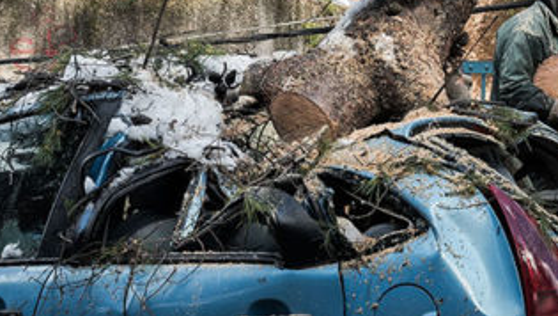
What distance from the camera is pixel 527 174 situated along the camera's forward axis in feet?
11.2

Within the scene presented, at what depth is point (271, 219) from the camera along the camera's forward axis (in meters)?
2.58

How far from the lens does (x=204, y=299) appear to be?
2.64m

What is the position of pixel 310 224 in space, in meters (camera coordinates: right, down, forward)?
(0.09, 0.19, 2.52)

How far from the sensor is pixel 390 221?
8.64 feet

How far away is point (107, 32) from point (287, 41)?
63.4 inches

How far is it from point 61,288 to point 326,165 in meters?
0.90

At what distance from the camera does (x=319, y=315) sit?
2.46 m

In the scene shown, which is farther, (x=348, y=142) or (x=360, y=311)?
(x=348, y=142)

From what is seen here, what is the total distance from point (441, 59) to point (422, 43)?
19 centimetres

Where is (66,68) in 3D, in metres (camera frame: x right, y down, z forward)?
(-0.84, -0.36, 3.77)

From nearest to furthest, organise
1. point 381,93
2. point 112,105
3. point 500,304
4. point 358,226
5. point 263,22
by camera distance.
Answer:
point 500,304 → point 358,226 → point 112,105 → point 381,93 → point 263,22

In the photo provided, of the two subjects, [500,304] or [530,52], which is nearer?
[500,304]

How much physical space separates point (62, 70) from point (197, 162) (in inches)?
41.1

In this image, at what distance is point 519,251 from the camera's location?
92.6 inches

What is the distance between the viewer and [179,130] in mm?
3202

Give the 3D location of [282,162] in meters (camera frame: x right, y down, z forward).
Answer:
(0.02, 0.01, 2.90)

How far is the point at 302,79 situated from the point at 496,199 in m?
1.60

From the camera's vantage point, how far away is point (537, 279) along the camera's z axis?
232 centimetres

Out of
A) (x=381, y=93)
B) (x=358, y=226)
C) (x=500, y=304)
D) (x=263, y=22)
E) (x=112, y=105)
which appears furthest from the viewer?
(x=263, y=22)

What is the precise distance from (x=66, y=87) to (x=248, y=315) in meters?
1.30

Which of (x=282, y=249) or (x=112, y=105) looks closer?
(x=282, y=249)

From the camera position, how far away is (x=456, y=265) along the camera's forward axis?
234 cm
